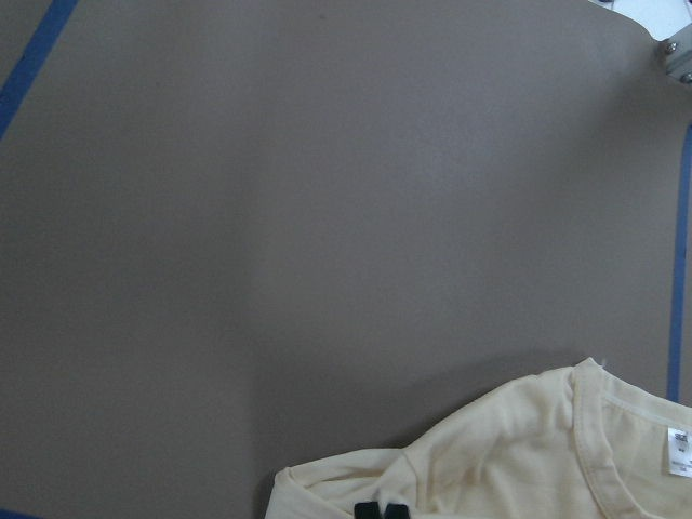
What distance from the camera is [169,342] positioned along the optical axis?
22.8 cm

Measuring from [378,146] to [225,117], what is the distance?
0.280 ft

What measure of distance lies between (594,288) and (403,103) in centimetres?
16.3

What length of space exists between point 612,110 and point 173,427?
1.126 feet

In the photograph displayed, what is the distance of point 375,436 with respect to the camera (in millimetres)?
248

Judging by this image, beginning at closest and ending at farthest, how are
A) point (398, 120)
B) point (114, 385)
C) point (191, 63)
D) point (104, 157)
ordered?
point (114, 385) → point (104, 157) → point (191, 63) → point (398, 120)

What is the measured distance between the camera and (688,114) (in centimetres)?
37.6

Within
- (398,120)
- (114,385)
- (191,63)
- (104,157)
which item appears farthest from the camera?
(398,120)

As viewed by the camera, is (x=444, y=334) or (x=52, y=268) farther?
(x=444, y=334)

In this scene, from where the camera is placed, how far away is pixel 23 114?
230 millimetres

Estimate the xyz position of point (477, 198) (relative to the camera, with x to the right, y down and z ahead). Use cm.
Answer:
(7.8, -3.8, 29.9)

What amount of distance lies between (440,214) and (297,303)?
0.099 m

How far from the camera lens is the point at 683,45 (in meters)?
0.358

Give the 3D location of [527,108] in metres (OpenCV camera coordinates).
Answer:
(0.117, -0.100, 0.327)

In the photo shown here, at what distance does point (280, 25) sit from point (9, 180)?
0.526 ft

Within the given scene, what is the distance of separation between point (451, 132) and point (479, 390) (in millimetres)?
152

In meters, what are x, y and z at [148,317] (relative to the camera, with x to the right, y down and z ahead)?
(-0.089, 0.025, 0.227)

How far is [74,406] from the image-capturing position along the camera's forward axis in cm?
21.0

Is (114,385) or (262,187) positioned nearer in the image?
(114,385)

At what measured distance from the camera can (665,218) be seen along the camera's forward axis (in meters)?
0.345

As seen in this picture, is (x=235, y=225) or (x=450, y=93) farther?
(x=450, y=93)

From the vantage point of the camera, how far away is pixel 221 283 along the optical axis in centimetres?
24.1

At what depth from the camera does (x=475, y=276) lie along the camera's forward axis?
0.287 metres
